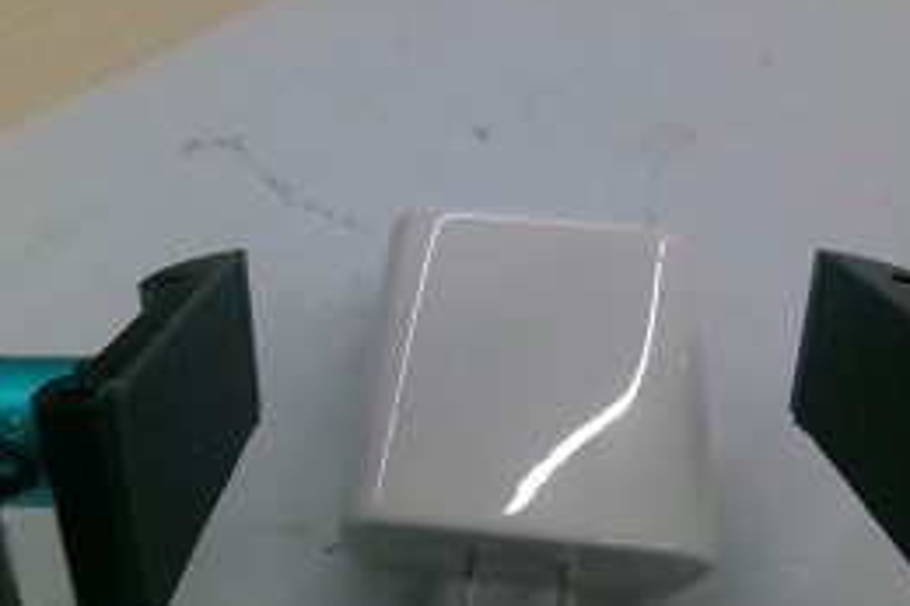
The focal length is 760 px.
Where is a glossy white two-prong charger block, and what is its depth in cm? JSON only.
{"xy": [530, 397], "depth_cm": 10.3}
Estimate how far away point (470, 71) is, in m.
0.167
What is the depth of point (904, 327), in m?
0.079
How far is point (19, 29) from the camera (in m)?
0.178
